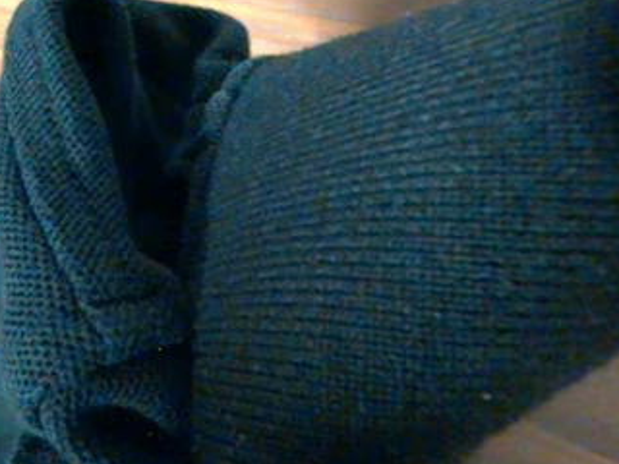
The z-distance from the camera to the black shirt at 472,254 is 3.3 inches.
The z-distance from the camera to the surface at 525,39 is 3.3 inches.
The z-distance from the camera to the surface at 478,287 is 3.3 inches.
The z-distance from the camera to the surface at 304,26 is 8.7 inches.
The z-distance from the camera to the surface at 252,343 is 3.5 inches.
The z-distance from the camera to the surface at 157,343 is 3.5 inches.
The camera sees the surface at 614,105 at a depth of 3.1 inches.
